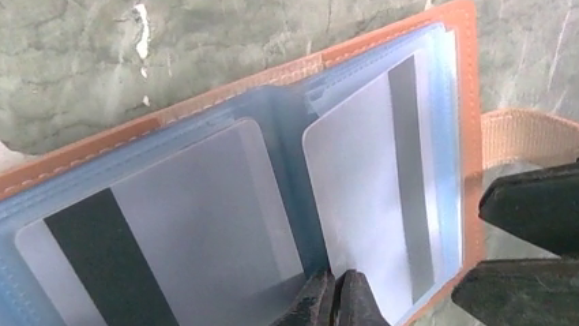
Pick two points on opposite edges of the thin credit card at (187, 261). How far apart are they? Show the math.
Actual span ≈ 5.2 cm
Edges: (66, 322), (285, 213)
Span in the image = √((285 - 66)² + (322 - 213)²) = 245 px
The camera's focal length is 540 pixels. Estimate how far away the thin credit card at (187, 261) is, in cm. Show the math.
Depth = focal length · actual span / span in the image = 540 · 5.2 / 245 = 11.5 cm
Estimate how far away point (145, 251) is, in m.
0.112
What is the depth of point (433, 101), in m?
0.165
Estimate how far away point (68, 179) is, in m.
0.102
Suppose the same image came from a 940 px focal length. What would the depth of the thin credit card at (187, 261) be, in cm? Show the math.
Depth = focal length · actual span / span in the image = 940 · 5.2 / 245 = 20.0 cm
